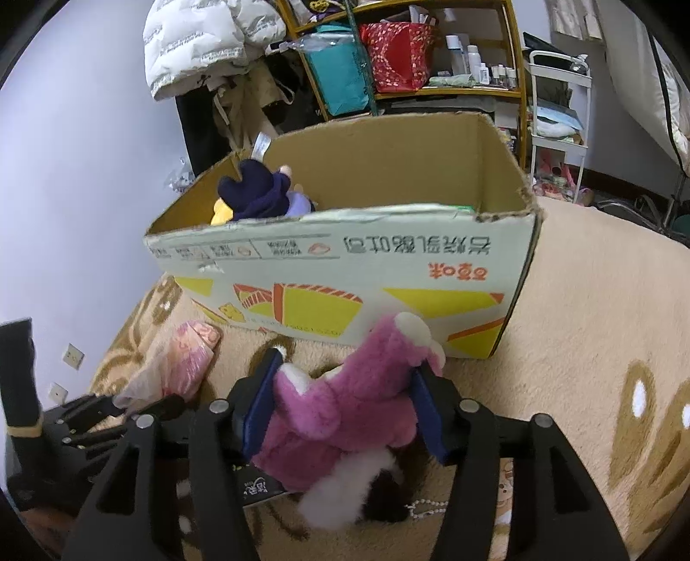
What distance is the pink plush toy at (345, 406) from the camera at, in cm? 10.3
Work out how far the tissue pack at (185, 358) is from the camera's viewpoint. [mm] 195
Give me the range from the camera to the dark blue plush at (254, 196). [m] 0.170
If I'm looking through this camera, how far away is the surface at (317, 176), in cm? 24.1
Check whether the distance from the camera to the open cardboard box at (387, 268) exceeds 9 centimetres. Yes
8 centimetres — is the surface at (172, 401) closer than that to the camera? No
